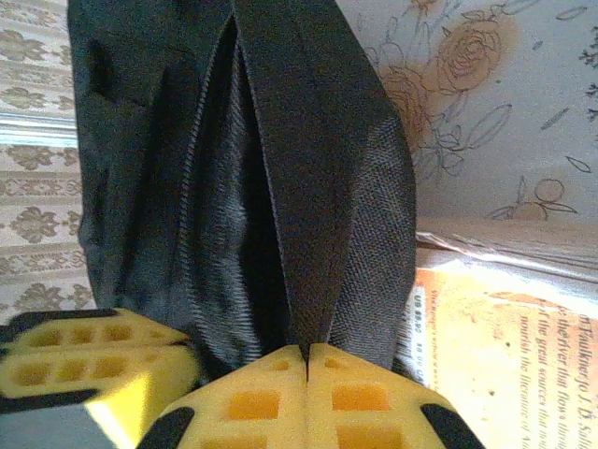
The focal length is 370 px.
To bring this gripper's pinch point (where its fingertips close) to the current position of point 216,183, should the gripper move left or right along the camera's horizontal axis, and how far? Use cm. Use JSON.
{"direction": "left", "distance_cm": 2.8}

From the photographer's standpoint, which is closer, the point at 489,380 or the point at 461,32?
the point at 489,380

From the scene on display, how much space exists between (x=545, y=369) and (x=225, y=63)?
0.131 m

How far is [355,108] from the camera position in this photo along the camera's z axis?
0.120 metres

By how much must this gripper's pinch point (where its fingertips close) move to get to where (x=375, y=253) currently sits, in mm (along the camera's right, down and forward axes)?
(23, -26, 29)

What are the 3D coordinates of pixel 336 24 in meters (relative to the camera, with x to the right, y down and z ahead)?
(0.012, -0.068, 0.123)

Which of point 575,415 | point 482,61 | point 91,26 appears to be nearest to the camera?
point 575,415

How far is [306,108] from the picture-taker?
0.356 ft

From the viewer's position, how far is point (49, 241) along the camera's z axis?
26.34 inches

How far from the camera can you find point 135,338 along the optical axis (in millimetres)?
144

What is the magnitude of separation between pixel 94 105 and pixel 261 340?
27.2cm

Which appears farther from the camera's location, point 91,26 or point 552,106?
point 91,26

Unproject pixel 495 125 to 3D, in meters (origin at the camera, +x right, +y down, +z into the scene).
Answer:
(0.072, -0.037, 0.134)

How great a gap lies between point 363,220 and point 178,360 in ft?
0.287

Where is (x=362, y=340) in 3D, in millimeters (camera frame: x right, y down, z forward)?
(21, 40, 126)

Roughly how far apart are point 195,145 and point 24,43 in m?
0.566

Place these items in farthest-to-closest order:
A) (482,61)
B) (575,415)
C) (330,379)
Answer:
(482,61), (575,415), (330,379)

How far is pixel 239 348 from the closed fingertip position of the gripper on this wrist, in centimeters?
3.3

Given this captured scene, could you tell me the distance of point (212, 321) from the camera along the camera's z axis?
120 millimetres

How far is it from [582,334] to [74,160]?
2.741ft

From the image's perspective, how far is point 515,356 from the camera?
0.369 feet

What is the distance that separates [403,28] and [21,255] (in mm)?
739

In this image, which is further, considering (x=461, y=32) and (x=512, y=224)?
(x=461, y=32)

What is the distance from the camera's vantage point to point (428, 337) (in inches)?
5.41

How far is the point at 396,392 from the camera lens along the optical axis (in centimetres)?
6.7

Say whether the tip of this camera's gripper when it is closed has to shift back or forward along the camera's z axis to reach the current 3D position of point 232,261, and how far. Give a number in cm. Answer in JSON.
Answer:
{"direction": "forward", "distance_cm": 2.2}

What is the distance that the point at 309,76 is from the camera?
0.366 feet
